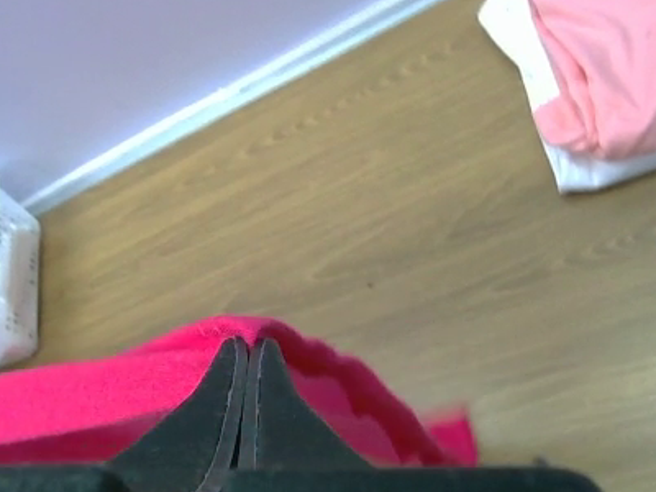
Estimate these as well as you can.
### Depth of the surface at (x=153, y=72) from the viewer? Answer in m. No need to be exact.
I'd say 0.72 m.

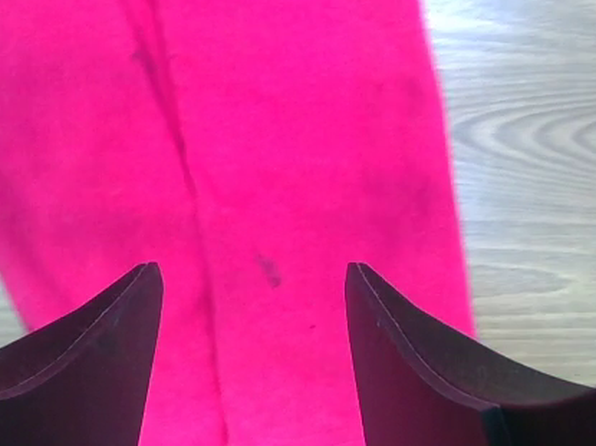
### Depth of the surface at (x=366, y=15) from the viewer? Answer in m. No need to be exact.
I'd say 0.24 m.

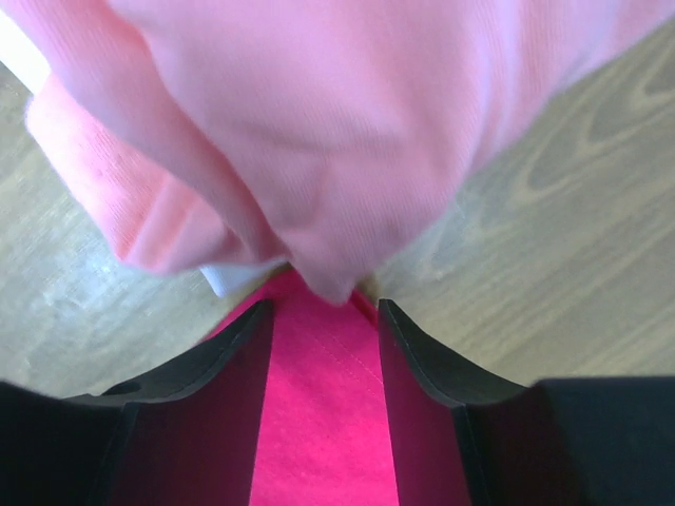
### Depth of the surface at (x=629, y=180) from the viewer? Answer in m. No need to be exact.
I'd say 0.15 m.

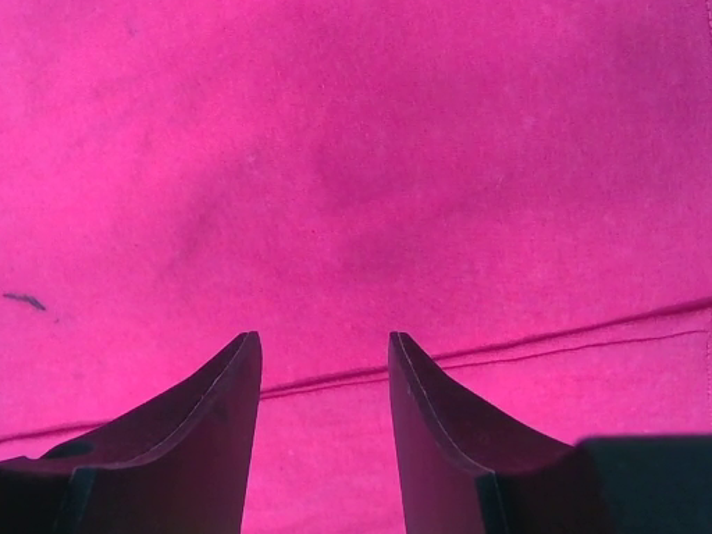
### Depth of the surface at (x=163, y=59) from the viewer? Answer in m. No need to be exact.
I'd say 0.18 m.

